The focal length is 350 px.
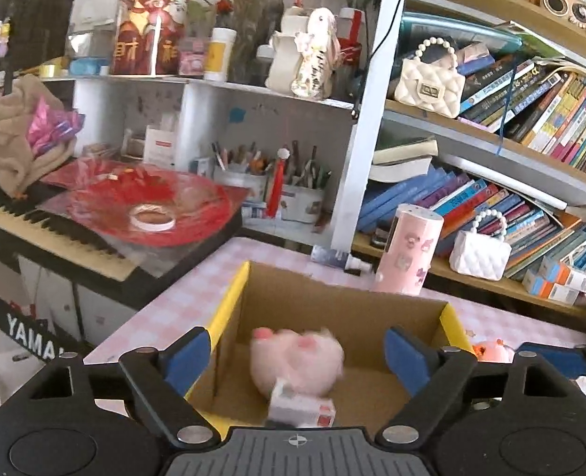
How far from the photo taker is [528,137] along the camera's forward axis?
590 mm

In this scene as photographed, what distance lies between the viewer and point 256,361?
0.328m

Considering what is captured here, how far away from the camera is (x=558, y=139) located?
1.875 feet

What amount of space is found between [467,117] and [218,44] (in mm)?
545

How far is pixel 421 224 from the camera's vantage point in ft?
1.708

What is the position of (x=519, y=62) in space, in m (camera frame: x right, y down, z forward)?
(0.457, -0.362, 0.538)

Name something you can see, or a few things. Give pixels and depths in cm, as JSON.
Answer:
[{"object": "table", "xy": [204, 271], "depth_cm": 55.9}]

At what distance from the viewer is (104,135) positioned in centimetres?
96.4

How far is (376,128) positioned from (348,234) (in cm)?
21.4

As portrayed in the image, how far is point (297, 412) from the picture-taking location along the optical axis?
0.842 feet

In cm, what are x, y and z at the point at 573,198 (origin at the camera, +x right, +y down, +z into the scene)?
(71.2, -10.8, 67.8)

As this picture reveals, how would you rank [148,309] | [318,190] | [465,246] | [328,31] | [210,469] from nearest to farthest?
[210,469], [148,309], [328,31], [465,246], [318,190]

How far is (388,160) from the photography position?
0.669m

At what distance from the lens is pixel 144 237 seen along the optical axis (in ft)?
1.693

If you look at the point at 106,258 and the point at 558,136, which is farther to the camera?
the point at 558,136

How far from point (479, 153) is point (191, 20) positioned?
30.34 inches

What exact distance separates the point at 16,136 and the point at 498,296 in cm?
126.5

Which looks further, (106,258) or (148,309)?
(106,258)
